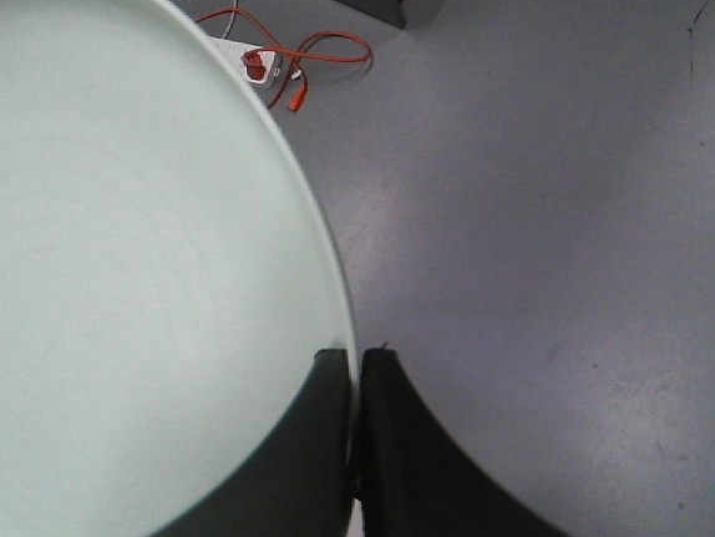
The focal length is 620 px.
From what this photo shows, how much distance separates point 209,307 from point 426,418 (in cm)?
6.1

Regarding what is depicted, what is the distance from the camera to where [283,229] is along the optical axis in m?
0.129

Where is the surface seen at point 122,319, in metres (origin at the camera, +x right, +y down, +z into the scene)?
(-0.053, 0.012, 0.141)

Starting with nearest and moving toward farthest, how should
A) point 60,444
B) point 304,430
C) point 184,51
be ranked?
point 304,430 → point 184,51 → point 60,444

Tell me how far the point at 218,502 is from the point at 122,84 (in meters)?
0.098

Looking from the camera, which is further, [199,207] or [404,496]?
[199,207]

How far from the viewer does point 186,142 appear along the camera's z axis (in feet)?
0.430

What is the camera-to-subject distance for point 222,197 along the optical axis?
0.430 feet

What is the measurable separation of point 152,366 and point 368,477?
6.6 centimetres

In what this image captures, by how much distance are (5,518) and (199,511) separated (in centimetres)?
11.8

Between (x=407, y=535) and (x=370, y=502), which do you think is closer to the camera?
(x=407, y=535)

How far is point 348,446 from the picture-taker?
0.318 ft

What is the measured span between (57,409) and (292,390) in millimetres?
60

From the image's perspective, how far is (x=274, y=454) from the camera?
80mm

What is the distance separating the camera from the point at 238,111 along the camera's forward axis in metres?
0.127

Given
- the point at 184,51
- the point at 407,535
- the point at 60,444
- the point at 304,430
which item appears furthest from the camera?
the point at 60,444

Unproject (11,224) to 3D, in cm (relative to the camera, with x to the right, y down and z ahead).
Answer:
(-8.3, -1.1, 14.9)

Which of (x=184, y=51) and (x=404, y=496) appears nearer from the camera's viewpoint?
(x=404, y=496)

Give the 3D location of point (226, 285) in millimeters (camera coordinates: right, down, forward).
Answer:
(-28, 4, 132)

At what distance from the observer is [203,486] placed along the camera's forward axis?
0.127 m

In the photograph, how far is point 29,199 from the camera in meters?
0.147

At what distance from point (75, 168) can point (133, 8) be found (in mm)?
39

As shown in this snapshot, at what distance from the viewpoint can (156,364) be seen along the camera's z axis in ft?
0.456
